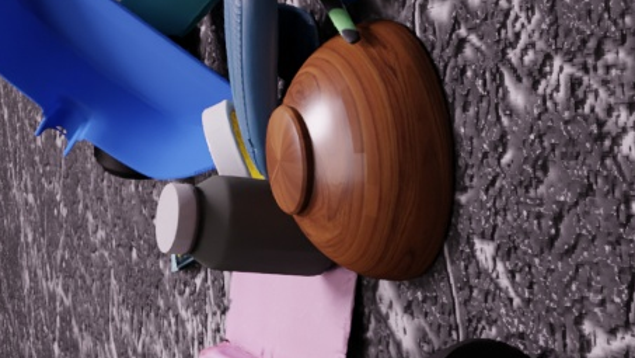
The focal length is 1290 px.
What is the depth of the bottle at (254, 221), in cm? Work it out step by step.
Endpoints: (157, 245), (325, 255)
True size ≈ 10.5 cm
Size in the image = √((325 - 157)² + (255 - 245)²) = 168 px
Distance = focal length × true size / size in the image = 1290 × 10.5 / 168 = 80.6 cm
